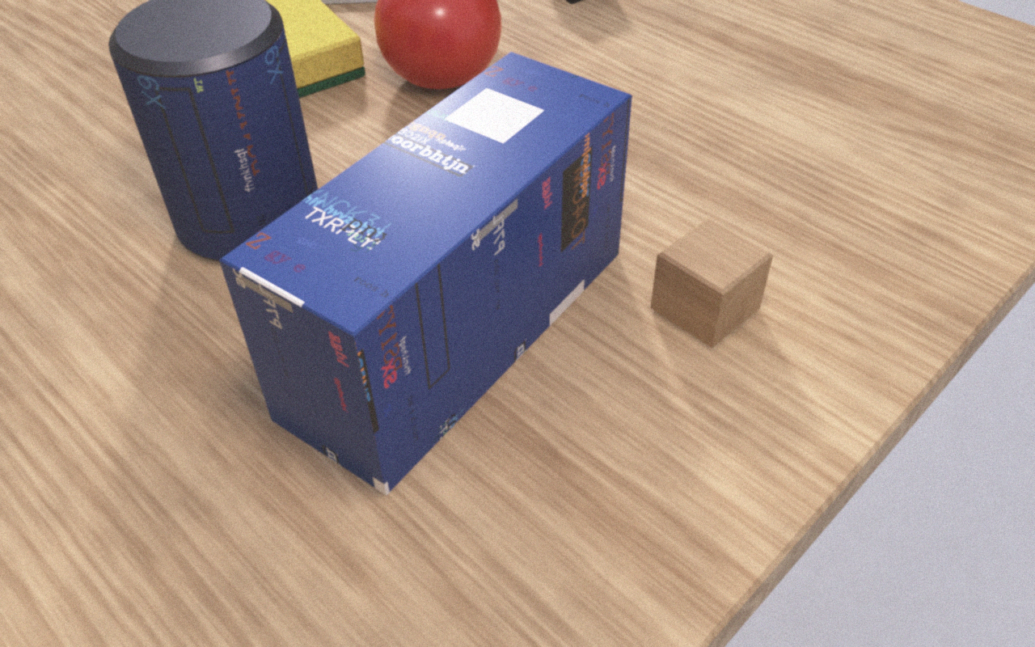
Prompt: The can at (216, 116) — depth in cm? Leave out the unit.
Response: 39.2

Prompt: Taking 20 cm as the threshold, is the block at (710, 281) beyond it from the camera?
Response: Yes

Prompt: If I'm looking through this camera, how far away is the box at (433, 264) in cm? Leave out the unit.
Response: 31.6

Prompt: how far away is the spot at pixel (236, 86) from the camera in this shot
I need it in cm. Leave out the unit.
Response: 38.8

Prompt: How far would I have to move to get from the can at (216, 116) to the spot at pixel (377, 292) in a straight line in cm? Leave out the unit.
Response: 14.2

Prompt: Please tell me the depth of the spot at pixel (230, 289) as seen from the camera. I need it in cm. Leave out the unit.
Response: 32.8

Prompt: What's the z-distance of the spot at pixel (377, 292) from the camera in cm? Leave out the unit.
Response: 30.6

